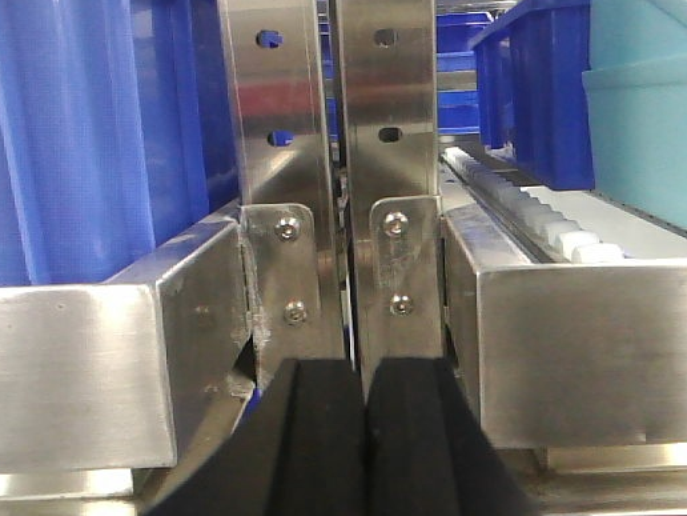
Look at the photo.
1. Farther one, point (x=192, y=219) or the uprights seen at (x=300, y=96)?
point (x=192, y=219)
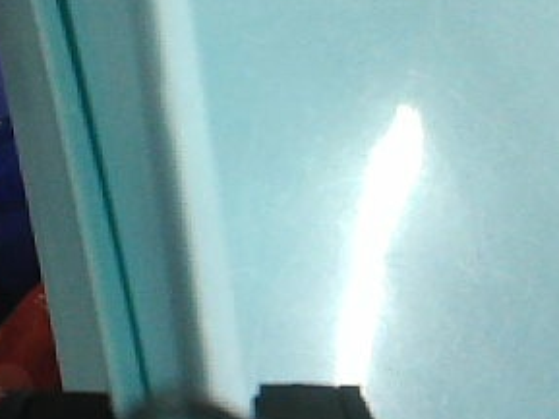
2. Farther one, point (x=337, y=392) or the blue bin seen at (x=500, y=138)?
the blue bin seen at (x=500, y=138)
